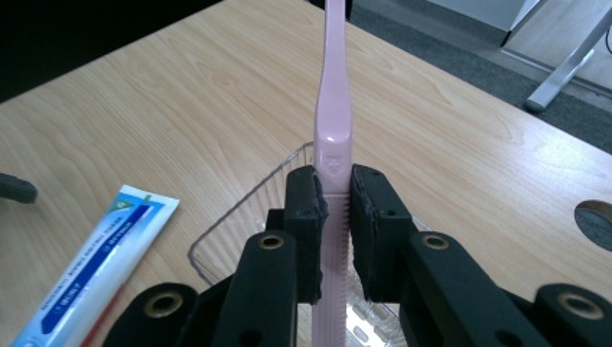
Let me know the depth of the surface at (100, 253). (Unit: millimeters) About 237mm.
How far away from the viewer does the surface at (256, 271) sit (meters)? About 0.061m.
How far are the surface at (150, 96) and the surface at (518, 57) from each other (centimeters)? About 151.0cm.
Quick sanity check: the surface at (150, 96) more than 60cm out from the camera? No.
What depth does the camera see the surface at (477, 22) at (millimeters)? About 1483mm.
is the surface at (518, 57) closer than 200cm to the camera Yes.
